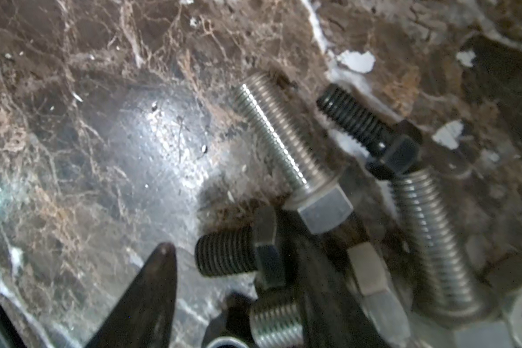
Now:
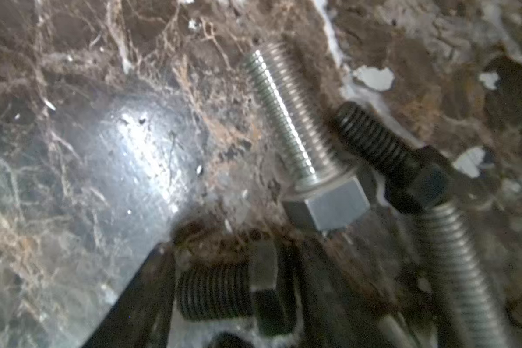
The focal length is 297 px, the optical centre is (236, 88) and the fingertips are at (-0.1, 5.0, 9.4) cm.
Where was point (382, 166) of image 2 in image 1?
[361, 139]
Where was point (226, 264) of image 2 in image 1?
[230, 229]
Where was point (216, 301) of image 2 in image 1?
[223, 261]
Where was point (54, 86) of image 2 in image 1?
[80, 81]
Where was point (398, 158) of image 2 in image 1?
[375, 132]
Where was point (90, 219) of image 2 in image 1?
[115, 193]
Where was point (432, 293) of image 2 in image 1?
[410, 251]
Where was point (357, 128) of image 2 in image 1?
[338, 107]
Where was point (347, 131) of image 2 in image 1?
[331, 110]
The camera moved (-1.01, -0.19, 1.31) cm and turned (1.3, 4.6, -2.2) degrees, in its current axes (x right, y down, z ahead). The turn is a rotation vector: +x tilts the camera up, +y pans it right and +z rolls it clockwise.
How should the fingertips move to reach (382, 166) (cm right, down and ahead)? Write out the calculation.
In image 1: (361, 139)
Lens distortion: small
With the camera's turn undone = (361, 139) rotated by (-1.3, -4.6, 2.2) degrees = (332, 149)
Shift in x = 332 - 382 = -50 px
Pixels from centre = 332 - 236 = 96 px
Depth = (focal length * move right - pixels from centre * move ahead) / shift = (297 * (-1.01) - 96 * 1.31) / (-50) = (-299.97 - 125.76) / (-50) = -425.73 / (-50) = 8.5 cm
Right of the camera = (x - centre x) * depth / focal length = (382 - 236) * 8.5 / 297 = 4.2 cm
Down from the camera = (y - centre y) * depth / focal length = (166 - 88) * 8.5 / 297 = 2.2 cm
From the fingertips = (right, down, depth) - fingertips = (4.2, 2.2, 8.5) - (-0.1, 5.0, 9.4) = (4.3, -2.8, -0.9) cm
Between the fingers? no
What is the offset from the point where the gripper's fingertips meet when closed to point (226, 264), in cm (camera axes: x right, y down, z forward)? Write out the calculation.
In image 1: (230, 229)
Lens distortion: small
With the camera's turn undone = (230, 229) rotated by (-1.3, -4.6, 2.2) degrees = (200, 237)
Shift in y = 237 - 264 = -27 px
Pixels from centre = 237 - 88 = 149 px
Depth = (focal length * move down - pixels from centre * move ahead) / shift = (297 * (-0.19) - 149 * 1.31) / (-27) = (-56.43 - 195.19) / (-27) = -251.62 / (-27) = 9.3 cm
Right of the camera ≈ -0.3 cm
Down from the camera ≈ 5.2 cm
From the fingertips = (right, down, depth) - fingertips = (-0.3, 5.2, 9.3) - (-0.1, 5.0, 9.4) = (-0.2, 0.2, -0.1) cm
Between the fingers? yes
